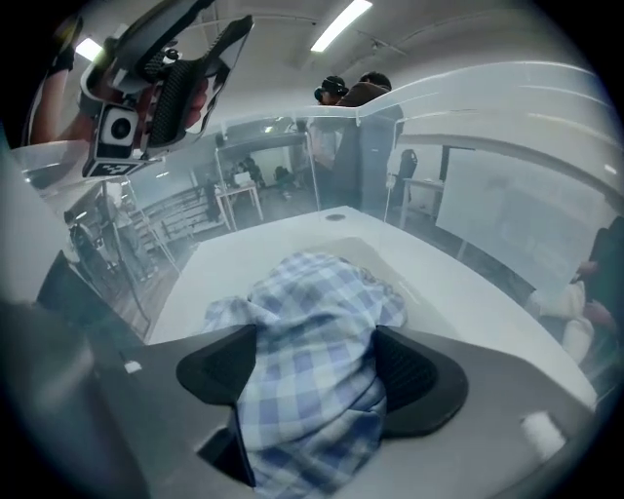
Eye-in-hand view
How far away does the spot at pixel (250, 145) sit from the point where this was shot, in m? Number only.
0.234

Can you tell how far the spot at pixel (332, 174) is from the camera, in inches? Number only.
11.8

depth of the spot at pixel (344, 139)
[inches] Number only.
10.1

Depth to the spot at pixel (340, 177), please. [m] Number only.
0.306

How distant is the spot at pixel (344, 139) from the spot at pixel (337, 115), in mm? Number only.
53

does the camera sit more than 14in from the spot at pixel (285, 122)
no

